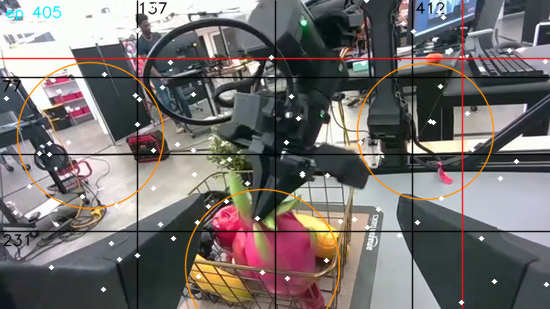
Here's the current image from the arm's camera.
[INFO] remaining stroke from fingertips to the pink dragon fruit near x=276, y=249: 0.17 m.
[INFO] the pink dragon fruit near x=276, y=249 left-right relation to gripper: Left.
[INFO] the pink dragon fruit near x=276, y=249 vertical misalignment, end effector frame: Down: 0.15 m.
